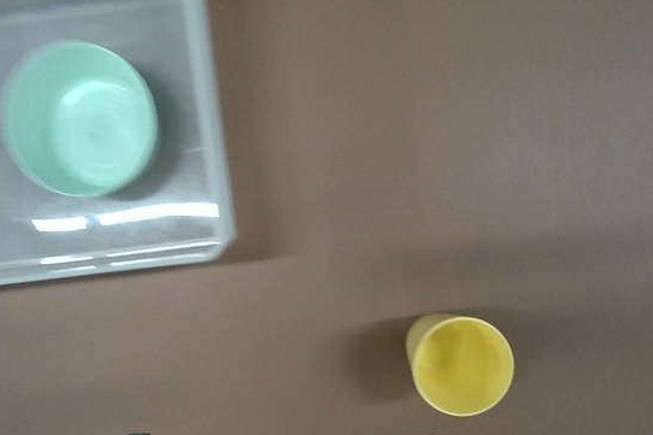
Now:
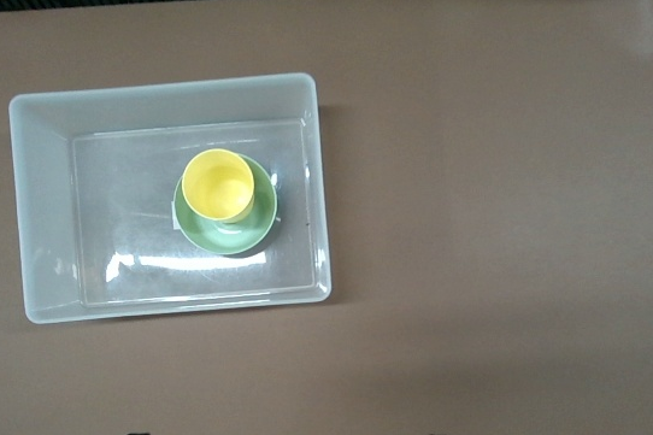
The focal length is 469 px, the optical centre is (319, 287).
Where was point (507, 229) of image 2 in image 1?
[496, 144]
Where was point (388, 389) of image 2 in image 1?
[333, 372]
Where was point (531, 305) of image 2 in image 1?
[530, 251]
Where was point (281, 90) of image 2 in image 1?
out of view
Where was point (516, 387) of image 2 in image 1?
hidden
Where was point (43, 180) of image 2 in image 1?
out of view
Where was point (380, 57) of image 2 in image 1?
out of view
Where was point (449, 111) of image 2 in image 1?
out of view
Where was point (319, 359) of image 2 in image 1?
[238, 335]
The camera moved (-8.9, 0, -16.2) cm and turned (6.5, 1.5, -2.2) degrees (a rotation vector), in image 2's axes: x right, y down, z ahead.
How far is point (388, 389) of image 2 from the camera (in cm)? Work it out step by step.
In image 1: (333, 372)
Lens distortion: small
With the camera's turn undone = (333, 372) rotated by (-6.5, -1.5, 2.2) degrees = (317, 429)
Disparity in x = 317 − 388 = -71 px
Pixels from centre = 317 − 319 = -2 px
Depth = (focal length × move right − pixels from centre × move ahead) ÷ disparity = (469 × (-8.9) − (-2) × (-16.2)) ÷ (-71) = (-4174.1 − 32.4) ÷ (-71) = -4206.5 ÷ (-71) = 59.2 cm
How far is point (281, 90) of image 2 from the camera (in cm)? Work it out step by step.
In image 1: out of view, so can't triangulate
Depth ≈ 50.6 cm
